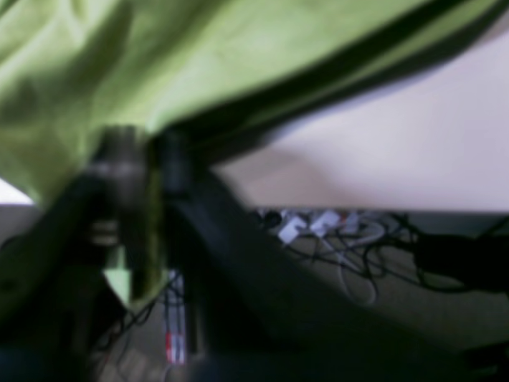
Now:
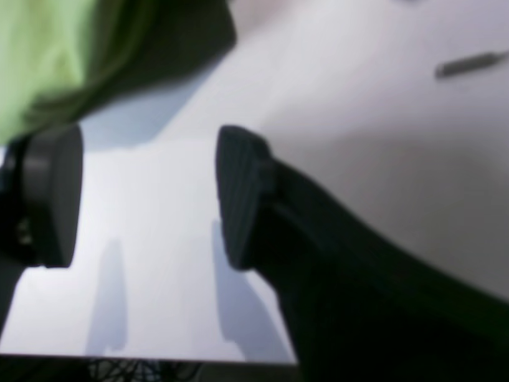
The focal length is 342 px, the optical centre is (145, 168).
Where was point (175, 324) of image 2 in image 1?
[414, 169]
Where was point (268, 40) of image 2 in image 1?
out of view
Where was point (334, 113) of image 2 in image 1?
out of view
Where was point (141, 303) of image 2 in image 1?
[352, 138]
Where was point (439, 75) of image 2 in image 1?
out of view
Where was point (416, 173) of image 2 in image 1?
out of view
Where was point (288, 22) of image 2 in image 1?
out of view
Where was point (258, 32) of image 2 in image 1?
out of view
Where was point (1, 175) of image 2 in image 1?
on the gripper
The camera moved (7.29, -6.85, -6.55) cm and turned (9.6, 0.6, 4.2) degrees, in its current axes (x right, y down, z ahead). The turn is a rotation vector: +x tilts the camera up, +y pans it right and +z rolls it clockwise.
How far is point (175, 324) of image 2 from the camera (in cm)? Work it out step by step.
Same point in image 1: (414, 169)
Lens distortion: small
Without the rotation = (414, 169) rotated by (-9.6, -0.6, -4.2) degrees = (412, 207)
Parallax in x = 412 - 175 = 237 px
Pixels from centre = 412 - 145 = 267 px
Depth = (focal length * move right - pixels from centre * move ahead) / parallax = (342 * 7.29 - 267 * (-6.55)) / 237 = (2493.18 - (-1748.85)) / 237 = 4242.03 / 237 = 17.9 cm
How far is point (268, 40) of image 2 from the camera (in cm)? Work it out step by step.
Same point in image 1: out of view, so can't triangulate
Depth ≈ 17.3 cm
